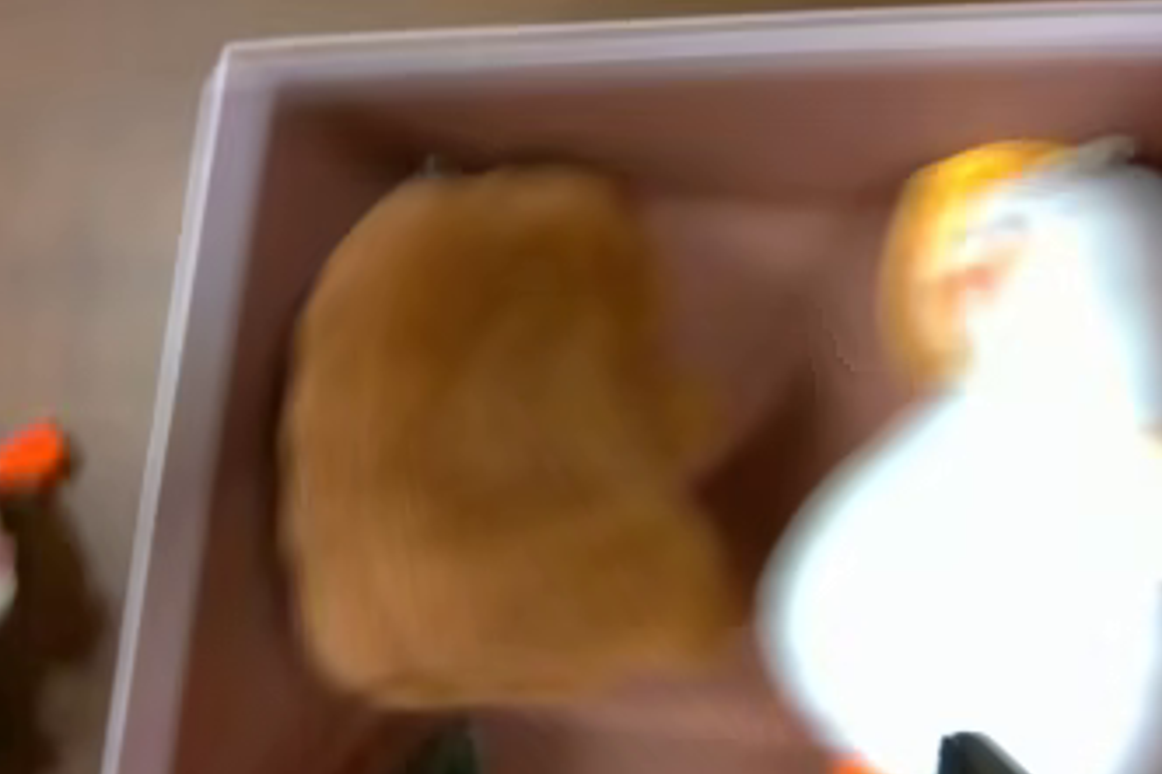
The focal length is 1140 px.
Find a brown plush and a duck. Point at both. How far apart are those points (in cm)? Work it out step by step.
Brown plush: at (512, 576), depth ≈ 21.0 cm
Duck: at (1002, 551), depth ≈ 18.9 cm
Gap in the image plane ≈ 8.6 cm
Depth gap = 21.0 - 18.9 = 2.1 cm
Total distance = sqrt(gap in the image plane^2 + depth gap^2) = sqrt(8.6^2 + 2.1^2) = 8.9 cm
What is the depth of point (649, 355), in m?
0.24
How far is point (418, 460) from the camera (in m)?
0.20
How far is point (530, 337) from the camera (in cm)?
21.7
